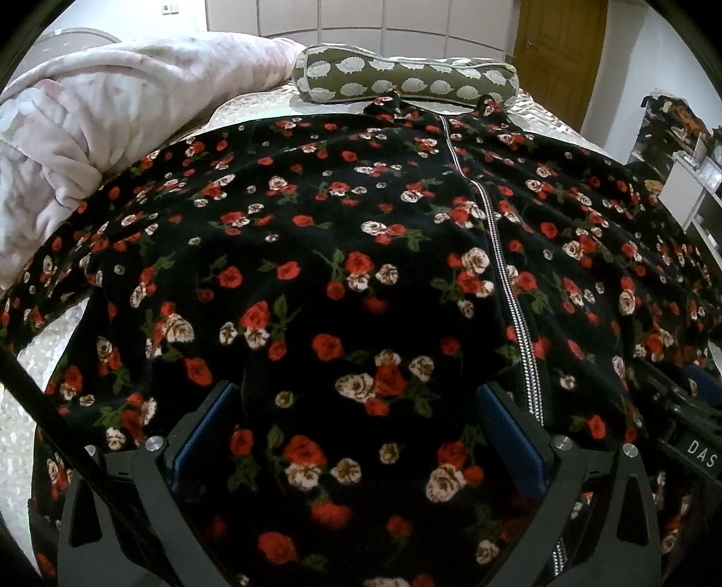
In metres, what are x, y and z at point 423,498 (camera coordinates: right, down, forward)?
(0.023, 0.068, 0.078)

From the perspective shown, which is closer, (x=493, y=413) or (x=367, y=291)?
(x=493, y=413)

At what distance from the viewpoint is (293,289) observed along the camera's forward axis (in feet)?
0.425

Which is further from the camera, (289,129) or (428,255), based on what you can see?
(289,129)

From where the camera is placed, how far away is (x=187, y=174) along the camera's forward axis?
21.3 centimetres

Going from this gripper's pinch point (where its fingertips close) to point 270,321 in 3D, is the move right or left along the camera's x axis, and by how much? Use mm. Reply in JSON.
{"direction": "left", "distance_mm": 40}

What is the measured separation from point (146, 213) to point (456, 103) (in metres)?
0.507

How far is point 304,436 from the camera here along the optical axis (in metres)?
0.091

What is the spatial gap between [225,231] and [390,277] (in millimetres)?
102

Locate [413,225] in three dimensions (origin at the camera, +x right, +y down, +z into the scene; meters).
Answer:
(0.031, -0.044, 0.154)

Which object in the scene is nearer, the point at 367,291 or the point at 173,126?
the point at 367,291

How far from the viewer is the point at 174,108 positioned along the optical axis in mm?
308

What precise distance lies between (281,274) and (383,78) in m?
0.410

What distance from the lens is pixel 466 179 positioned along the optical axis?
17.9 cm

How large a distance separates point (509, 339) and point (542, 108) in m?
1.078

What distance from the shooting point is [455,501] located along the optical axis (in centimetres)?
7.6

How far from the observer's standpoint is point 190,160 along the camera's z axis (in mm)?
224

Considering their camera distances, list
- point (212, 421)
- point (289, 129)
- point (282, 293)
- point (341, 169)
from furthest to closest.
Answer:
point (289, 129)
point (341, 169)
point (282, 293)
point (212, 421)

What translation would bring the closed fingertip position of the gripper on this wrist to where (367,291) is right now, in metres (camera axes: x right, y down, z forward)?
(0.004, -0.040, 0.001)

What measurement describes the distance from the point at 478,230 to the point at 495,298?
4.7cm

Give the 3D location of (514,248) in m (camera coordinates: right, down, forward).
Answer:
(0.094, -0.033, 0.147)

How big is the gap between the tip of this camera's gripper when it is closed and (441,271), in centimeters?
6.6

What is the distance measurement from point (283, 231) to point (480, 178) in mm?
162

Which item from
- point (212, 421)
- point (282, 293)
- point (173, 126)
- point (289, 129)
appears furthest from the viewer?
point (173, 126)

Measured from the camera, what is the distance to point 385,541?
0.064 meters

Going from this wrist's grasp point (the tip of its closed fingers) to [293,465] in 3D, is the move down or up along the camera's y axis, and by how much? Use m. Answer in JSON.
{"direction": "down", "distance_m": 0.020}

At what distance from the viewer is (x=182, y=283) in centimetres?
12.5
